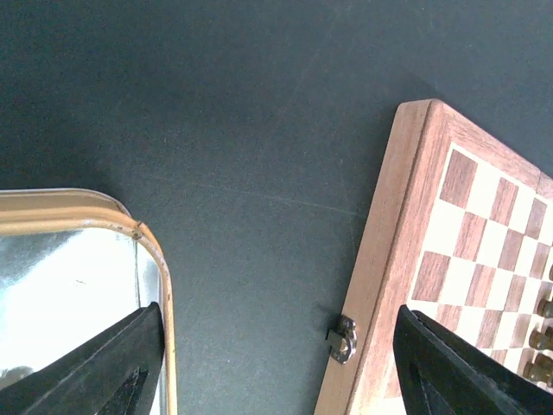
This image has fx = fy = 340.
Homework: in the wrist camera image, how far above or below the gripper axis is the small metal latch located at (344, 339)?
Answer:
7.6cm down.
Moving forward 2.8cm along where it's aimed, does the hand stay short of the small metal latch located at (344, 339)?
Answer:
Yes.
